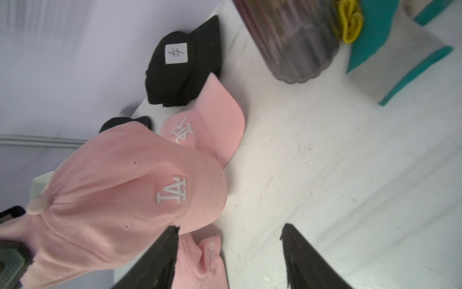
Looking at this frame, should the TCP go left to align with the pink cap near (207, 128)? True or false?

true

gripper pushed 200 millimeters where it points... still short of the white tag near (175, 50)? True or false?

true

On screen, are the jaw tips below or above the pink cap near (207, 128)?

below

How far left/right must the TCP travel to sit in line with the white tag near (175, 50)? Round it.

left 13 centimeters

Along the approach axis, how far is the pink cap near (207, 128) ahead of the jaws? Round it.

24 centimeters

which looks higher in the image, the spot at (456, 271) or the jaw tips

the jaw tips

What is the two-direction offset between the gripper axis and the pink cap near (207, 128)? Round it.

left 4 centimeters and down 3 centimeters

